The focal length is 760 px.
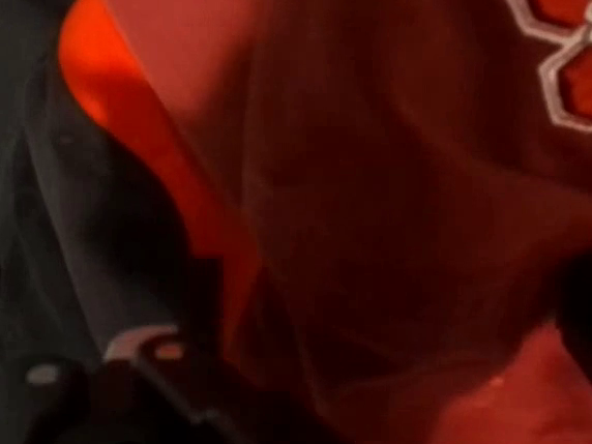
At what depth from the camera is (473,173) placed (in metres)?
0.139

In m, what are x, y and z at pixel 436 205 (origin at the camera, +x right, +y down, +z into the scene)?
(0.025, -0.003, 0.140)

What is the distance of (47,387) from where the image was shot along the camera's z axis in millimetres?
107

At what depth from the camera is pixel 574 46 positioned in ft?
0.456

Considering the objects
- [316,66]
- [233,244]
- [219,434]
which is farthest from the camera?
[233,244]

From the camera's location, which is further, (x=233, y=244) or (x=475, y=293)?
(x=233, y=244)

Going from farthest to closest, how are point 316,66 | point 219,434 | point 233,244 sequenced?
point 233,244, point 316,66, point 219,434

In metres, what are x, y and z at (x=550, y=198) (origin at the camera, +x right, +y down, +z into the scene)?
(0.046, -0.004, 0.140)

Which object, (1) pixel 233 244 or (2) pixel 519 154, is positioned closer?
(2) pixel 519 154

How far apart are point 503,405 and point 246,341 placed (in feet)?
0.173

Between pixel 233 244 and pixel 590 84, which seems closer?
pixel 590 84

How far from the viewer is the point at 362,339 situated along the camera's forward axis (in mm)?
146

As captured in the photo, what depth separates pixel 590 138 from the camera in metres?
0.145

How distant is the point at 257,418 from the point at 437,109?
0.228ft

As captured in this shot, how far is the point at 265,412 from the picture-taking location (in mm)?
96

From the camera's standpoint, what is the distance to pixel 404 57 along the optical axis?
0.447ft

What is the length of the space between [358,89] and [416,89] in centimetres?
1.1

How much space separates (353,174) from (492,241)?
0.093 ft

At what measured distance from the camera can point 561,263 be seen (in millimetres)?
146

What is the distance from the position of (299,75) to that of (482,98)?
3.4 centimetres

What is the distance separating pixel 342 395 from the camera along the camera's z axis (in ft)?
0.484

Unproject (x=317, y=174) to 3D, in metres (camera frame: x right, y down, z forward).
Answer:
(0.004, -0.009, 0.139)

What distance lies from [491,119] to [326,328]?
0.163 feet
